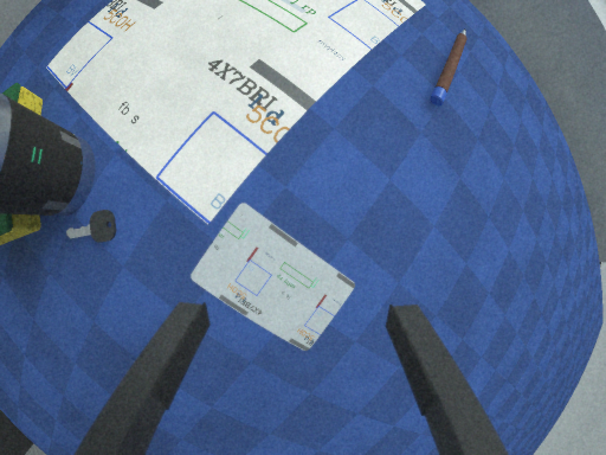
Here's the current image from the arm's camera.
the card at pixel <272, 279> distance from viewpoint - 14.4 centimetres
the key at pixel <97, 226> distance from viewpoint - 11.9 centimetres
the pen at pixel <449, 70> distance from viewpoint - 16.1 centimetres
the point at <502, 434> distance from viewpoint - 22.1 centimetres
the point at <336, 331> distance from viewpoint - 15.3 centimetres
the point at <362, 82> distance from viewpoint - 15.5 centimetres
